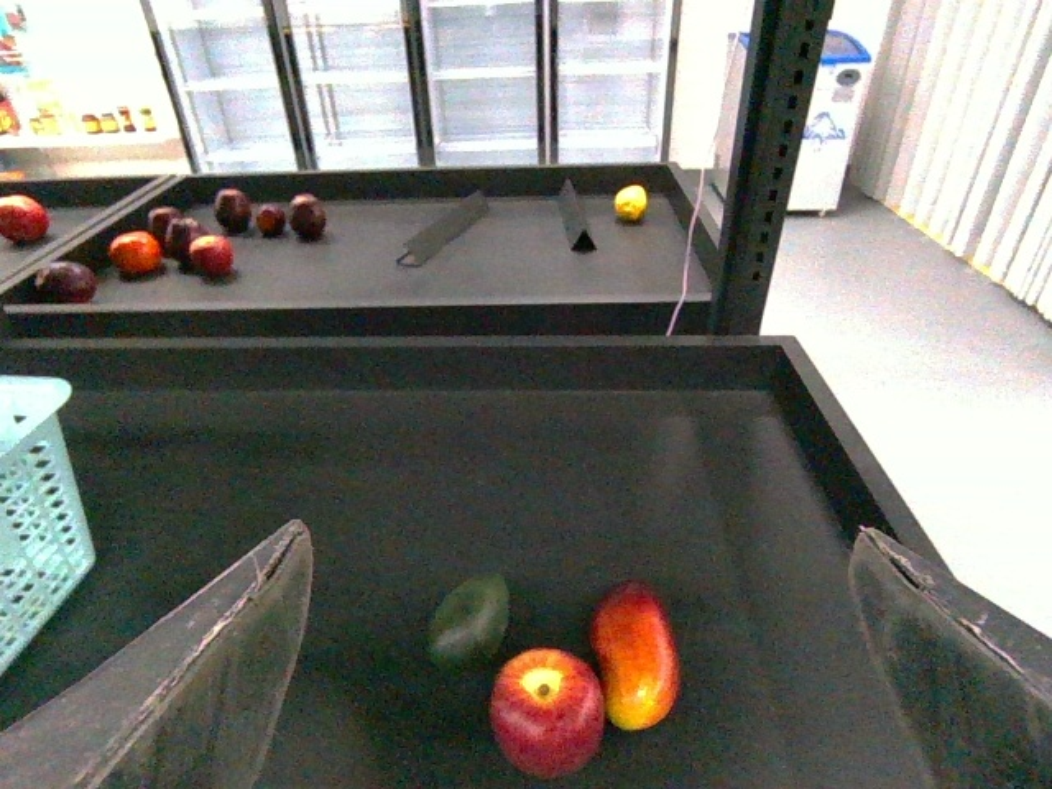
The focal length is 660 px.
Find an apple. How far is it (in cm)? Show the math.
Location: (546, 702)
Endpoints: (490, 713), (604, 713)
Apparent size = 604 − 490 = 114 px
True size ≈ 7.8 cm
Distance from the camera = focal length × true size ÷ apparent size = 660 × 7.8 ÷ 114 = 45.2 cm
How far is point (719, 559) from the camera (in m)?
0.621
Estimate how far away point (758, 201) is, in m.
0.765
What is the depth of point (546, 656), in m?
0.471
